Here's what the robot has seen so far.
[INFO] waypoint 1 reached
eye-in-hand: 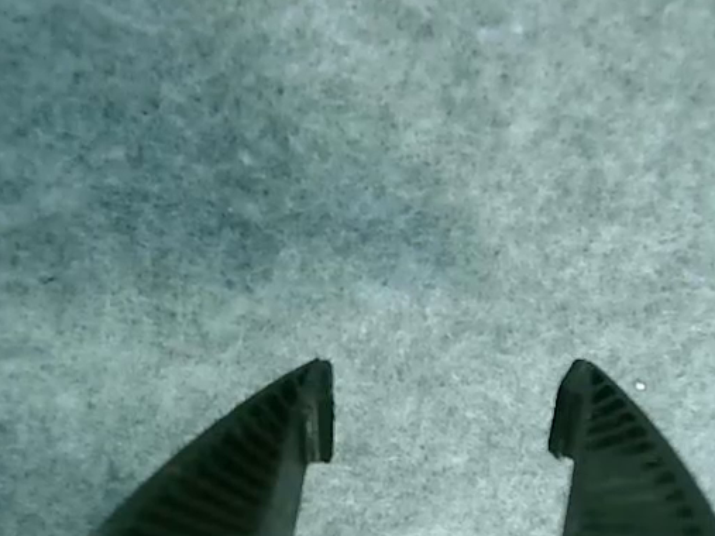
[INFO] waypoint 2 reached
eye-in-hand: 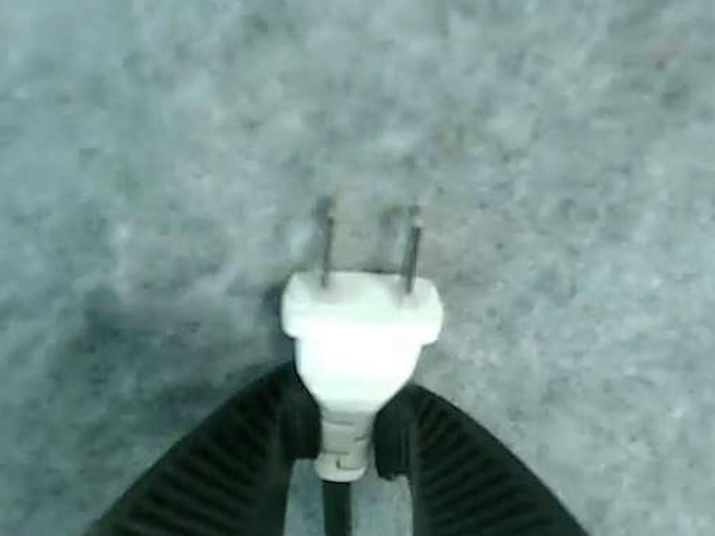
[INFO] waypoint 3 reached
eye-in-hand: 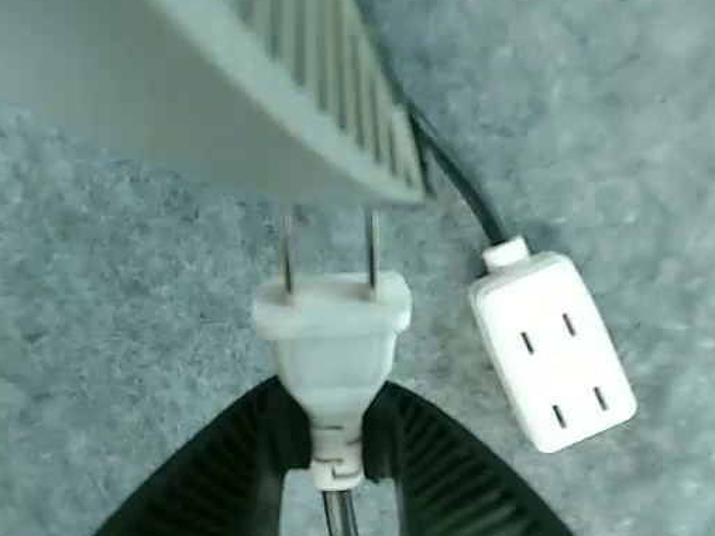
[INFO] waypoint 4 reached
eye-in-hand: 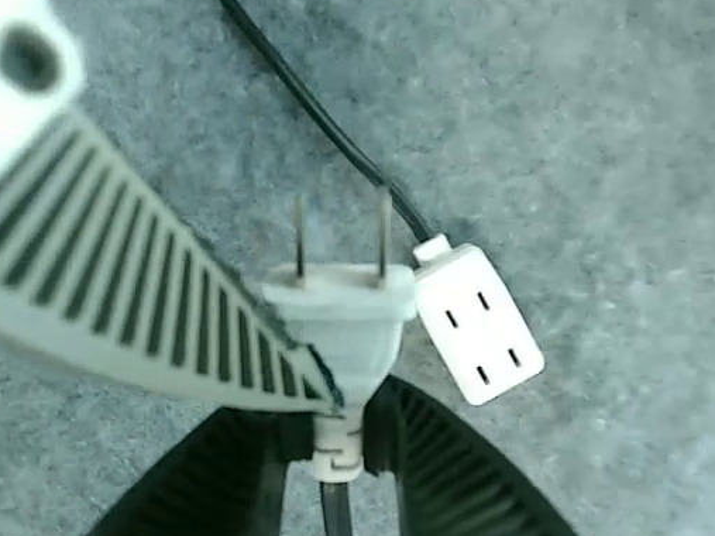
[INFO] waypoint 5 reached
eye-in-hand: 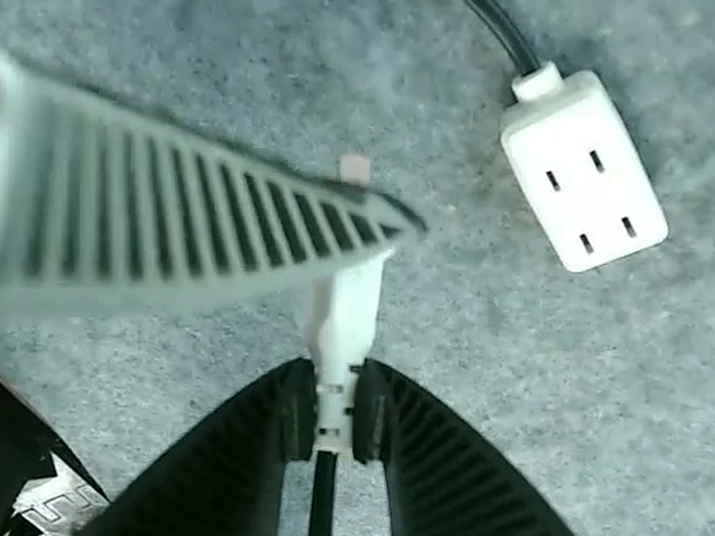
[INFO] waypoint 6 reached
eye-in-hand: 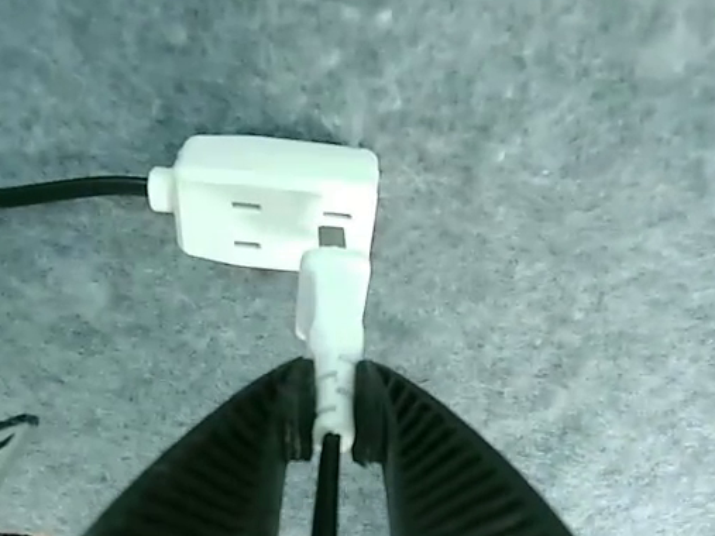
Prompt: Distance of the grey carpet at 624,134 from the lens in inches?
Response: Roughly 6.5 inches from the viewpoint.

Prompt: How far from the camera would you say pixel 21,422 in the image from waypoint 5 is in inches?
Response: 9.3 inches or so.

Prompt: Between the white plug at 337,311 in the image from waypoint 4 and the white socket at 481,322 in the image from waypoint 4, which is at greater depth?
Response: I think the white socket.

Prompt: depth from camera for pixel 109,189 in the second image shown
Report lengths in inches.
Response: It's 4.9 inches away.

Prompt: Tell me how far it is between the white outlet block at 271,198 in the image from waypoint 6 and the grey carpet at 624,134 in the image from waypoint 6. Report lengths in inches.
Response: Roughly 3.7 inches in a straight line.

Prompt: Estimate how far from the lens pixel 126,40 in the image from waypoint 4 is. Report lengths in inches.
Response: Its depth is about 8.5 inches.

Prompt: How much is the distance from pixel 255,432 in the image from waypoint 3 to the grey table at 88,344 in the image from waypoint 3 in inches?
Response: Best guess: 3.1 inches.

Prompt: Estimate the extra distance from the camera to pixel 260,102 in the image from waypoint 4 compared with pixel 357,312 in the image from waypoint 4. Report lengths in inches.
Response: 4.3 inches farther.

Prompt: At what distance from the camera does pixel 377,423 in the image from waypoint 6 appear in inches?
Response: 4.6 inches from the camera.

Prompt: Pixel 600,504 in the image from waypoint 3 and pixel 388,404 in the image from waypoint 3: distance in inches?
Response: ~4.5 inches

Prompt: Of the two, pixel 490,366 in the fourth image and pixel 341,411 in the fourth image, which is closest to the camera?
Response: Pixel 341,411 in the fourth image is nearer.

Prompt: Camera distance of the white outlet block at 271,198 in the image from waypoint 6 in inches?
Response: It's about 6.0 inches away.

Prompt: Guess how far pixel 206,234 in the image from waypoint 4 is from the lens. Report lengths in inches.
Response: Depth: 8.6 inches.

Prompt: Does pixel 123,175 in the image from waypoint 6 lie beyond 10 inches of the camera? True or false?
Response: False

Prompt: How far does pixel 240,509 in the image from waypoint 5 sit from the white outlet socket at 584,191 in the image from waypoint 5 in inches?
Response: They're about 4.8 inches apart.

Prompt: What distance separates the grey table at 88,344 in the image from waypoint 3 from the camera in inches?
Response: Depth: 6.5 inches.

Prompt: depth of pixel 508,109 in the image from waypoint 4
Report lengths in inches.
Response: 9.3 inches, roughly.

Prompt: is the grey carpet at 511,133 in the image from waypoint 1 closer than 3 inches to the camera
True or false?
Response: False

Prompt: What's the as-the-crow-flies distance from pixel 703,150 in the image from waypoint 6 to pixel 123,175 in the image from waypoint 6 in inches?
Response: The distance is about 6.1 inches.

